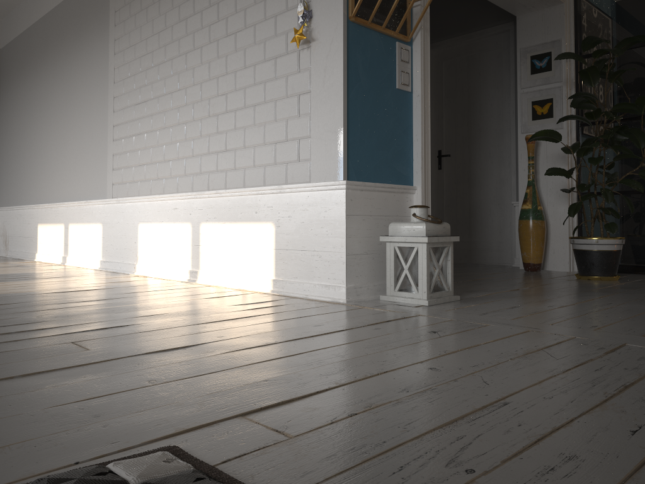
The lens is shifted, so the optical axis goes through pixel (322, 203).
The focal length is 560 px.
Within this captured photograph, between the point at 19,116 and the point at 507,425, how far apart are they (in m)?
6.85

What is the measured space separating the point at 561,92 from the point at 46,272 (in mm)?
4429

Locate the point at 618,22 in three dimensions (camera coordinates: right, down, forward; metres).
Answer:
(2.38, -1.46, 4.48)

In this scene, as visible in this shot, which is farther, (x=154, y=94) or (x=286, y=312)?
(x=154, y=94)

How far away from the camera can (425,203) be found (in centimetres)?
316

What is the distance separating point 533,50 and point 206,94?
290 cm

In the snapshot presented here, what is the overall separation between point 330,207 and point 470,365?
1.42 m

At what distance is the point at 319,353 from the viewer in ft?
5.43

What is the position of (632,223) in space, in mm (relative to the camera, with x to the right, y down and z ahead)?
(2427, 153, 4360)

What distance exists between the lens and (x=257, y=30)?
3.24 m

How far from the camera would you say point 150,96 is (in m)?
4.16

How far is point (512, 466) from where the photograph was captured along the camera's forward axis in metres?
0.88

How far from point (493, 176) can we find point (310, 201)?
3086mm

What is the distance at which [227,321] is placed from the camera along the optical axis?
221cm

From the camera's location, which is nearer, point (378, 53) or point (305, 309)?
point (305, 309)

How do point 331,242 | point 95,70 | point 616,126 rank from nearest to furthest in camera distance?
point 331,242 → point 616,126 → point 95,70

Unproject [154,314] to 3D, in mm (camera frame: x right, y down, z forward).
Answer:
(-713, 468, 2367)

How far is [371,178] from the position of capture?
2.88m

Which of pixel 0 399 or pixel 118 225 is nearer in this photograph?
pixel 0 399

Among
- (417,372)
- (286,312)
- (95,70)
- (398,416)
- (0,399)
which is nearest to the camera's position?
(398,416)

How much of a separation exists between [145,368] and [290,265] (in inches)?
61.7

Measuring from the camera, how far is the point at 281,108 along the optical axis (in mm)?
3072

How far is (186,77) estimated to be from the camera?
149 inches
